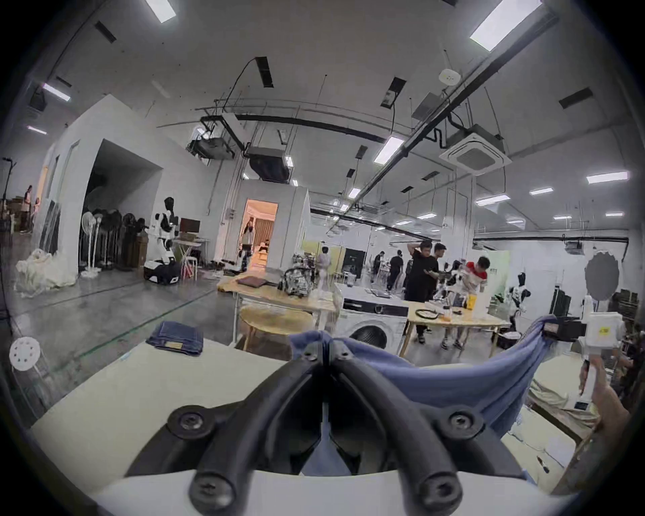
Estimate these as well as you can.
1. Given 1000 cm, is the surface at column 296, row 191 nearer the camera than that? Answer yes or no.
yes
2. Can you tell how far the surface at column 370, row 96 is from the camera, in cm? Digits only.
371.6
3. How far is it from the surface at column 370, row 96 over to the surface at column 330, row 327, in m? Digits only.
5.393
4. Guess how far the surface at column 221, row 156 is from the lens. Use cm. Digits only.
479.1
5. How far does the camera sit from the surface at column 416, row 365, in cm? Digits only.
203.6
